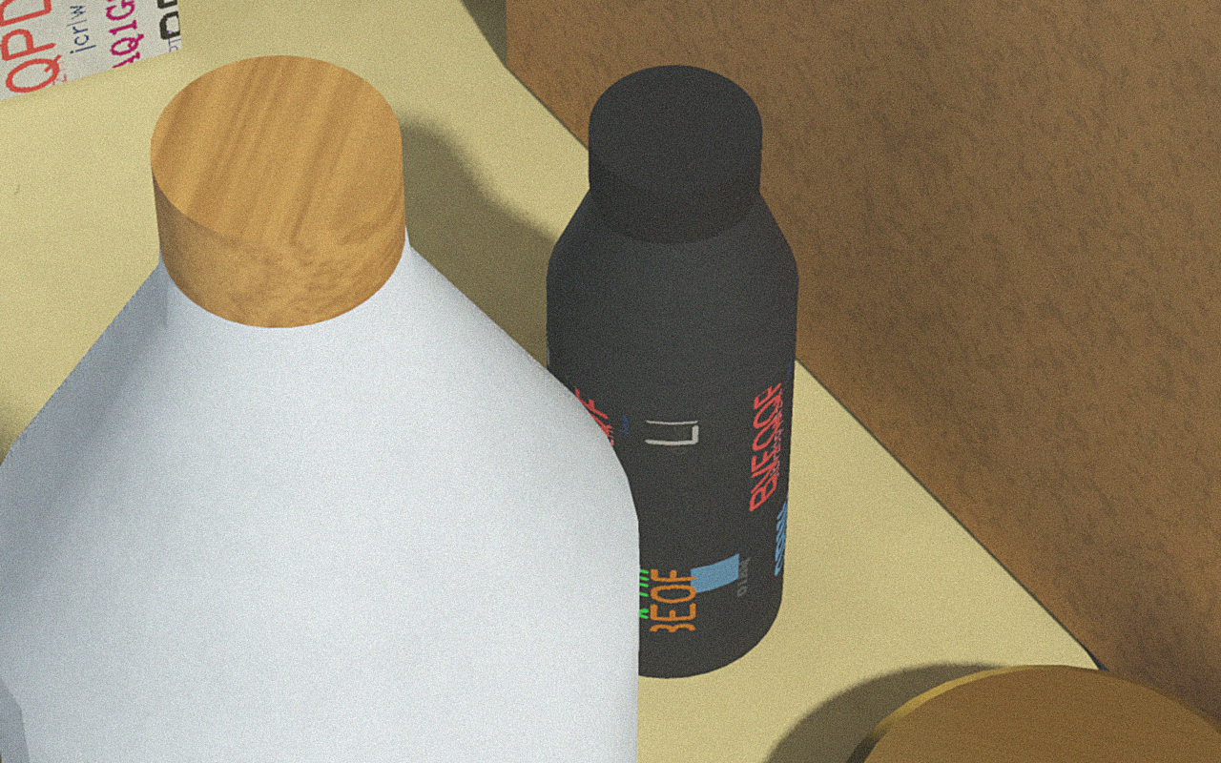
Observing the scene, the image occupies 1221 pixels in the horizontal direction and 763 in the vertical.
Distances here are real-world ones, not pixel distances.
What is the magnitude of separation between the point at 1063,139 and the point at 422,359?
0.26m

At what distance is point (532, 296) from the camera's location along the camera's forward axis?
3.143 feet

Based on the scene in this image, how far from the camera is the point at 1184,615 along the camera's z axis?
0.86 meters

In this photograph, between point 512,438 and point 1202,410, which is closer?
point 512,438

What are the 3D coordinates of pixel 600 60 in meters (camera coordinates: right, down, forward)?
(-0.002, -0.065, 0.956)

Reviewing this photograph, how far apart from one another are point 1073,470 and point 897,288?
5.2 cm

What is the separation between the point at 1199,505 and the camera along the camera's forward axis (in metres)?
0.84

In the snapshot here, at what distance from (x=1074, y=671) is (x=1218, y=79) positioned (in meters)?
0.14

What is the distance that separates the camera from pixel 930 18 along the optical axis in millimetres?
834

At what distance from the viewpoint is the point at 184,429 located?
0.58 m

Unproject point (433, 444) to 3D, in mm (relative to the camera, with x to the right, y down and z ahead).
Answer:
(-22, 8, 584)

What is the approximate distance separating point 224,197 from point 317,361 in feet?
0.08

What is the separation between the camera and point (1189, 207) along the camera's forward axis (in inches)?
31.12

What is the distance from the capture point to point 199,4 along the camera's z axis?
3.315 ft

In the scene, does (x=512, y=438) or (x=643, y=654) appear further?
(x=643, y=654)

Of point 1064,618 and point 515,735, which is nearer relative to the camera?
point 515,735

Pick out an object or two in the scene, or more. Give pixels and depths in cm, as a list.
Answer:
- bottle (685, 355): 82.6 cm

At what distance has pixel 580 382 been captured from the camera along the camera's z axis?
840 millimetres
